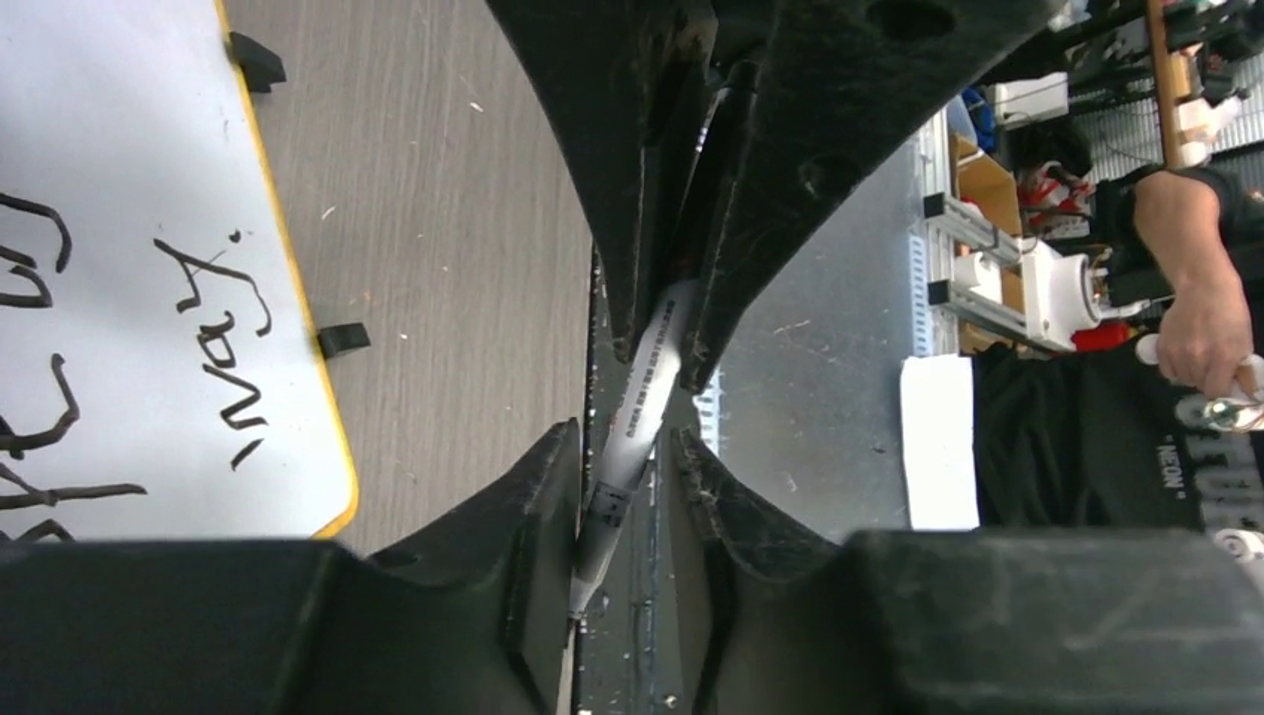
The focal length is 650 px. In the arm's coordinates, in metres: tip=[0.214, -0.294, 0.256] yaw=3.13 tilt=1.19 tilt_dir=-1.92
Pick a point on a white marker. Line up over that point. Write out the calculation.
White marker: pixel (656, 364)
Spot straight below the gripper: (621, 438)
Offset right in the image ≈ -0.003 m
Offset up in the image ≈ 0.015 m
Image right, in the arm's axes = (cos(yaw), sin(yaw)) = (cos(3.13), sin(3.13)) = (-1.000, 0.012)
Image up, in the arm's axes = (-sin(yaw), cos(yaw)) = (-0.012, -1.000)
Move = offset right × image right + offset up × image up = -0.003 × (-1.000, 0.012) + 0.015 × (-0.012, -1.000) = (0.003, -0.015) m
New position = tip + move = (0.214, -0.294) + (0.003, -0.015) = (0.217, -0.309) m
Distance to move = √(0.003² + (-0.015)²) = 0.015 m
Lined up already (within 0.02 m)? 0.015 < 0.02, so yes
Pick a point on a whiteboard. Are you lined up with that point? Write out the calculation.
Whiteboard: pixel (155, 304)
Spot straight below the gripper: (621, 438)
Offset right in the image ≈ -0.086 m
Offset up in the image ≈ 0.048 m
Image right, in the arm's axes = (cos(yaw), sin(yaw)) = (cos(3.13), sin(3.13)) = (-1.000, 0.012)
Image up, in the arm's axes = (-sin(yaw), cos(yaw)) = (-0.012, -1.000)
Move = offset right × image right + offset up × image up = -0.086 × (-1.000, 0.012) + 0.048 × (-0.012, -1.000) = (0.085, -0.049) m
New position = tip + move = (0.214, -0.294) + (0.085, -0.049) = (0.299, -0.343) m
Distance to move = √(0.085² + (-0.049)²) = 0.098 m
Lined up (within 0.02 m)? 0.098 ≥ 0.02, so no
